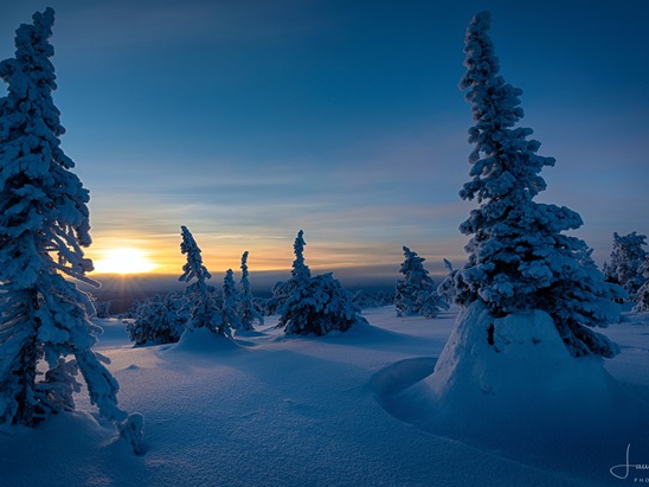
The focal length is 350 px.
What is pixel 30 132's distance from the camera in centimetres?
652

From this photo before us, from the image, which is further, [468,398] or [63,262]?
[468,398]

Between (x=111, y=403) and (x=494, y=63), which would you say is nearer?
(x=111, y=403)

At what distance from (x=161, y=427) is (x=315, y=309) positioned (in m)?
16.8

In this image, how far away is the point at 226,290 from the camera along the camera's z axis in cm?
3592

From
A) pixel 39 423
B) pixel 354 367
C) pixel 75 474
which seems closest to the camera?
pixel 75 474

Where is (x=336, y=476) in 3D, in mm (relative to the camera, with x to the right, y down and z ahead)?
(172, 3713, 5603)

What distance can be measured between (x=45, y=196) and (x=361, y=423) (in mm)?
7963

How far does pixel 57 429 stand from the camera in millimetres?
6207

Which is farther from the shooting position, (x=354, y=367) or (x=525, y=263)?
(x=354, y=367)

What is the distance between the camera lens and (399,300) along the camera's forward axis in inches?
1898

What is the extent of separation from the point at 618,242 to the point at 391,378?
152 feet

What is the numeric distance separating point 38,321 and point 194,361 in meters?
11.1

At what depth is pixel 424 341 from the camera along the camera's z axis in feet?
66.3

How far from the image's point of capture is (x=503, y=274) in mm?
9024

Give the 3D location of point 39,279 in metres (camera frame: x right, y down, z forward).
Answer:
(-5.60, 0.71, 6.40)

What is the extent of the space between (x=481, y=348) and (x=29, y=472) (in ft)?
30.3

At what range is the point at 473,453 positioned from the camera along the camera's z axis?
6368mm

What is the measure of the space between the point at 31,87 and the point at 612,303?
13411 mm

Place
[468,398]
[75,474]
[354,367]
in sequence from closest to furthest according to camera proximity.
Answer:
[75,474], [468,398], [354,367]

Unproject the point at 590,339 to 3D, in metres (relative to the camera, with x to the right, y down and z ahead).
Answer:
(6.32, 2.32, 9.01)

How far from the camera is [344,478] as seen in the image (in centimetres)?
557

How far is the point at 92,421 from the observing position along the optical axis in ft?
23.2
